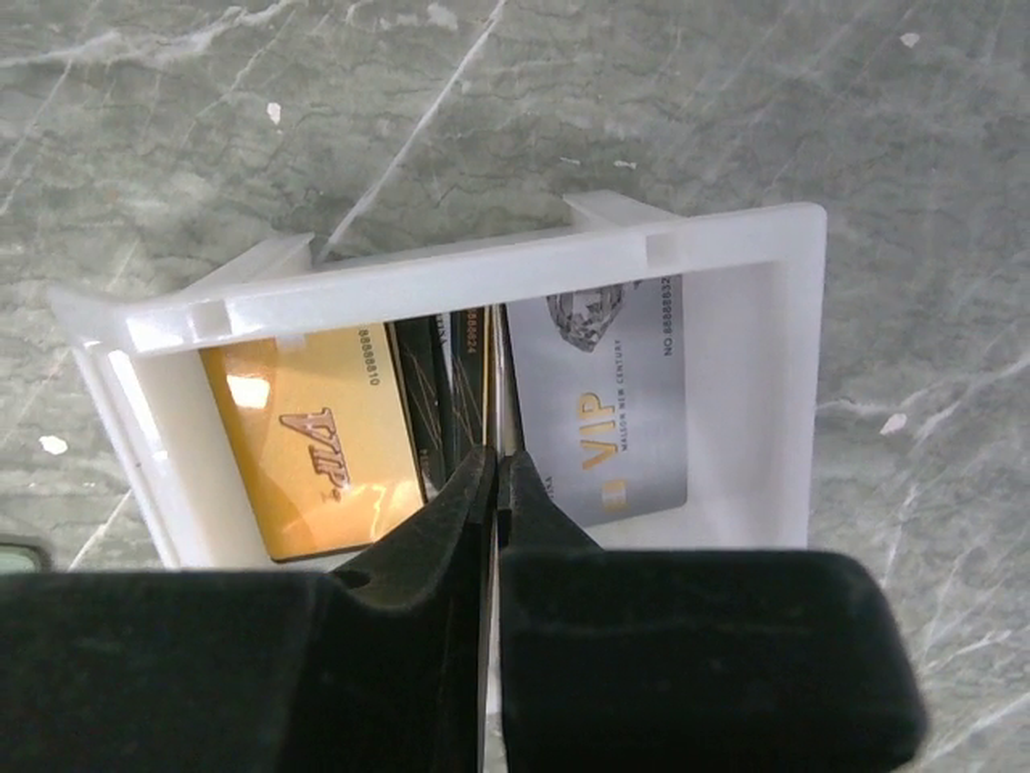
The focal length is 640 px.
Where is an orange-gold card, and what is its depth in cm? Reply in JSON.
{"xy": [313, 409], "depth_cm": 19.2}
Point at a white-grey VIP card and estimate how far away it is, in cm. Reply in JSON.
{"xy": [596, 353], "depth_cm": 19.4}
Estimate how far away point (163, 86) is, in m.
0.172
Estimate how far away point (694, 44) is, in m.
0.185
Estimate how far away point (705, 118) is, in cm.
19.3
